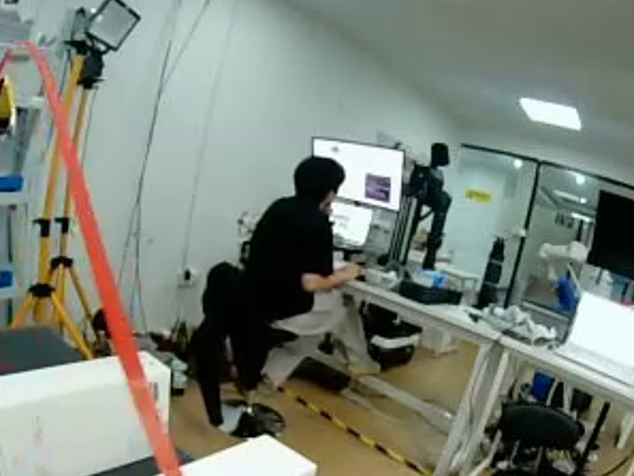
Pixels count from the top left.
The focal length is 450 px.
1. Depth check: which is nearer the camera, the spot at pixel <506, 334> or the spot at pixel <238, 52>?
spot at pixel <506, 334>
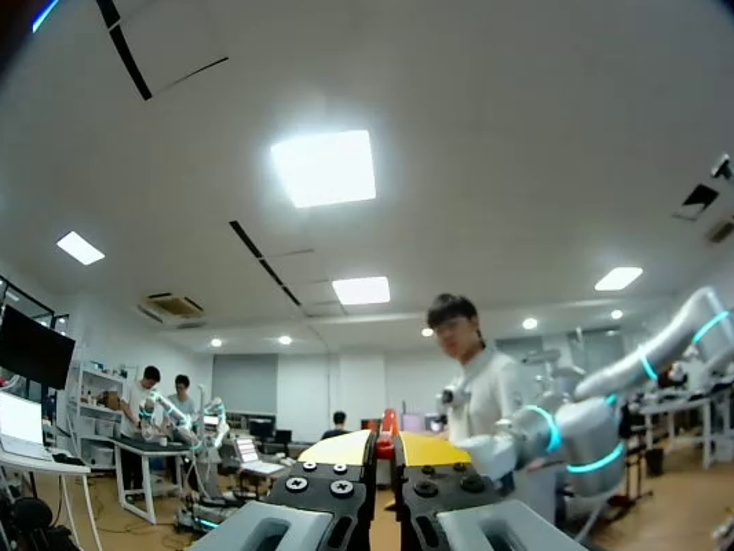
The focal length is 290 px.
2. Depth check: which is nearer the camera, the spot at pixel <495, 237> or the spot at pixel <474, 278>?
spot at pixel <495, 237>
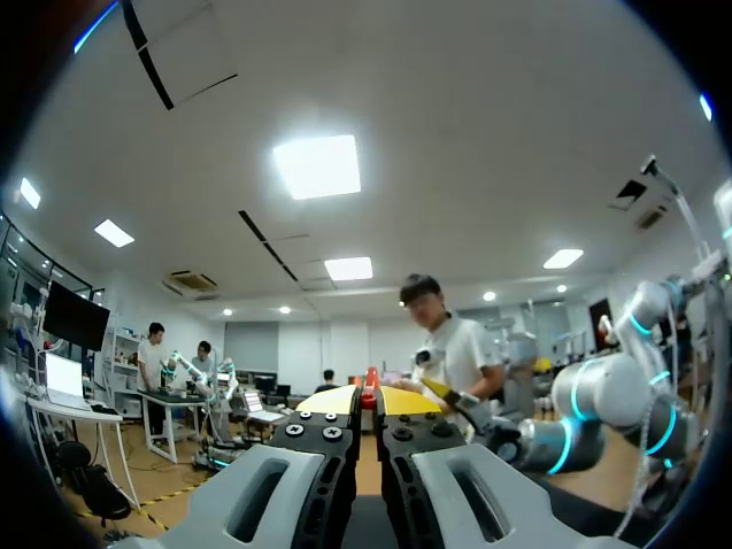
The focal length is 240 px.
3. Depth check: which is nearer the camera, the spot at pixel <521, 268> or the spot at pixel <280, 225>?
spot at pixel <280, 225>
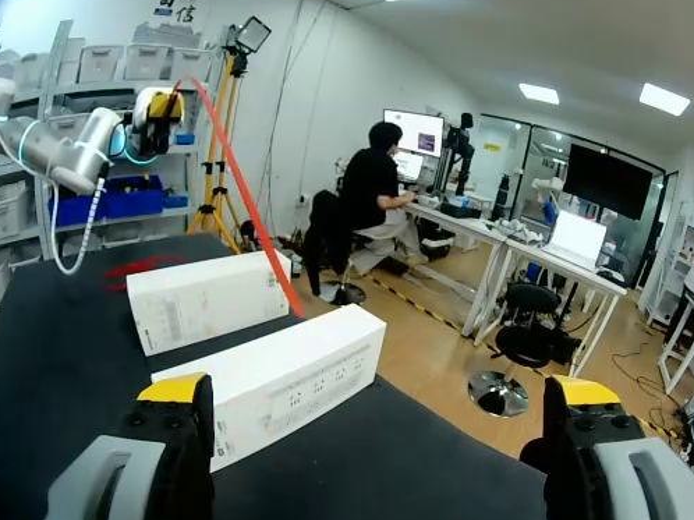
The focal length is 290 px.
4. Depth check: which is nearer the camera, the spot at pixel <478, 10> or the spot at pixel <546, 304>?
spot at pixel <546, 304>
